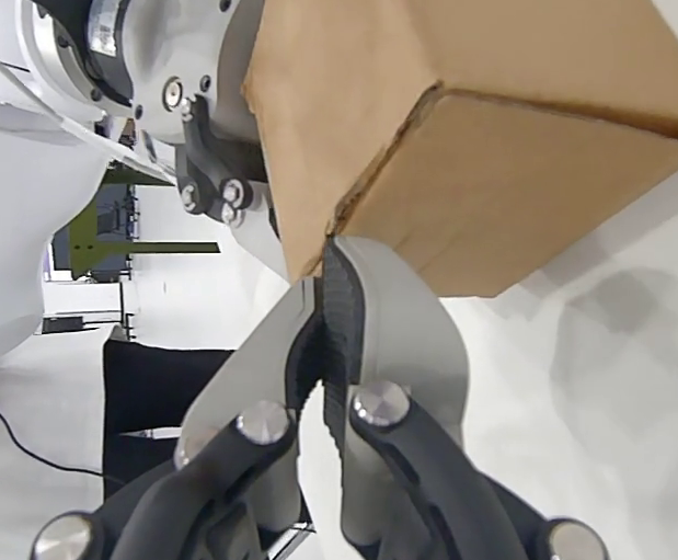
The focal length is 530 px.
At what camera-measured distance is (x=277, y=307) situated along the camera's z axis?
113mm

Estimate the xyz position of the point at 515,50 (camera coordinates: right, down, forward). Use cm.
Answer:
(3.2, -4.2, 9.2)

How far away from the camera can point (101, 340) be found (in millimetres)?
852

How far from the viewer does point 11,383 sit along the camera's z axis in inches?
30.80

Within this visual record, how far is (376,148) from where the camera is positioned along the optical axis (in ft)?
0.323

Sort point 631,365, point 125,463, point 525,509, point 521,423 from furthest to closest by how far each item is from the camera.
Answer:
point 125,463 > point 521,423 > point 631,365 > point 525,509

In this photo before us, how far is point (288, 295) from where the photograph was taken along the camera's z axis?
11.6 cm

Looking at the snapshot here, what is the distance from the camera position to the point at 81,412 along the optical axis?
0.783 metres

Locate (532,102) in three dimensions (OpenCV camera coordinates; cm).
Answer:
(3.4, -3.1, 8.9)

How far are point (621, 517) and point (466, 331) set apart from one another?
0.270 ft

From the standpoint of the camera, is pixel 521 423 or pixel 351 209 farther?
pixel 521 423

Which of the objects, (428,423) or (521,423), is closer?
(428,423)

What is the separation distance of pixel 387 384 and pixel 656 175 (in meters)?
0.085

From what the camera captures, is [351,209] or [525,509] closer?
[525,509]

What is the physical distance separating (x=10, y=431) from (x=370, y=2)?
85.3 cm

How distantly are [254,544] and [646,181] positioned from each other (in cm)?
11.6

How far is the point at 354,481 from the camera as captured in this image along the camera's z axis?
85mm

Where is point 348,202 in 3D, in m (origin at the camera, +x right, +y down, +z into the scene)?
(0.002, -0.017, 0.112)

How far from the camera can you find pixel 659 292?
0.417 feet

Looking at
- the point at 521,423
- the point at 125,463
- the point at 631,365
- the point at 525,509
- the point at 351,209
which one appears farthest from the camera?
the point at 125,463

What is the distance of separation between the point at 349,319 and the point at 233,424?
3.1 centimetres

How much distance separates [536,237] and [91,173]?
0.307 metres

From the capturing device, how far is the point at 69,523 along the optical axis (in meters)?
0.069
